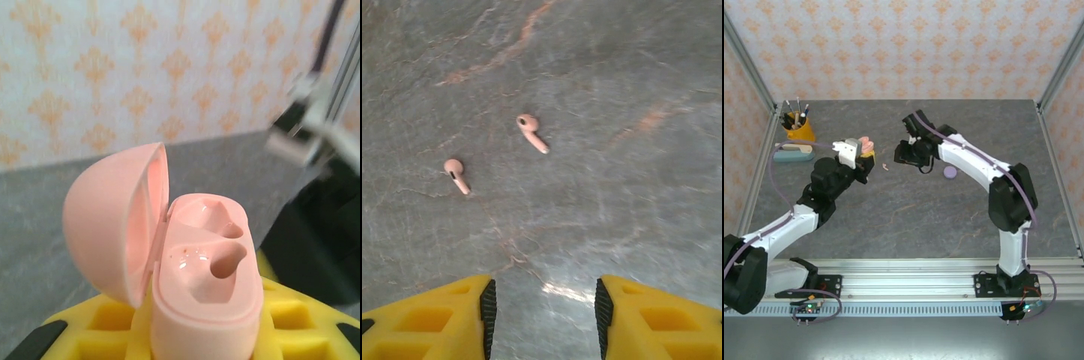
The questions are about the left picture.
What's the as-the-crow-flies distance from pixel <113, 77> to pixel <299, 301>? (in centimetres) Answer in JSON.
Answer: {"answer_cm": 48.0}
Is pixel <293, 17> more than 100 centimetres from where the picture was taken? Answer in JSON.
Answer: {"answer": false}
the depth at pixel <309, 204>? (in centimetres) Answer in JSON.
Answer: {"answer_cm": 15.8}
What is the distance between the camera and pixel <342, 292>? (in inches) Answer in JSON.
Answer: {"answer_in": 5.2}
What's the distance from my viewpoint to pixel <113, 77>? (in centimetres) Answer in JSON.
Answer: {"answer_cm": 48.5}
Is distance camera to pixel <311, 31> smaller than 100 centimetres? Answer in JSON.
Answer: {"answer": true}
